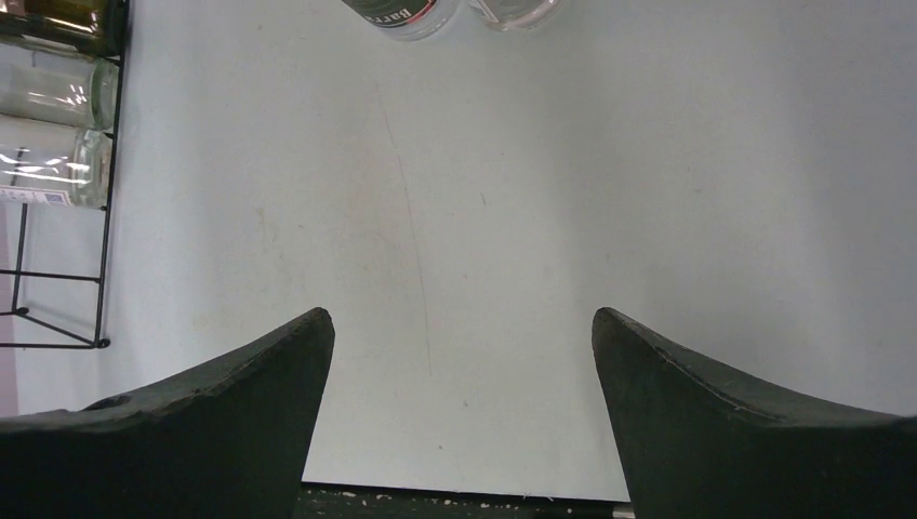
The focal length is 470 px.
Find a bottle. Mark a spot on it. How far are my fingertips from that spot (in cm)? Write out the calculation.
Where the fingertips would meet: pixel (460, 316), depth ≈ 14.9 cm
Bottle: pixel (55, 157), depth ≈ 47.9 cm
Forward = object depth − fingertip depth = 47.9 − 14.9 = 33.0 cm
Right of the fingertips ≈ -42.3 cm
Down from the fingertips ≈ -12.5 cm
Straight-line distance = √(forward² + right² + down²) = √(33.0² + (-42.3)² + (-12.5)²) = 55.1 cm
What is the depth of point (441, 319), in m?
0.385
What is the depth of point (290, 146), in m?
0.452
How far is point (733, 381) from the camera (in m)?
0.085
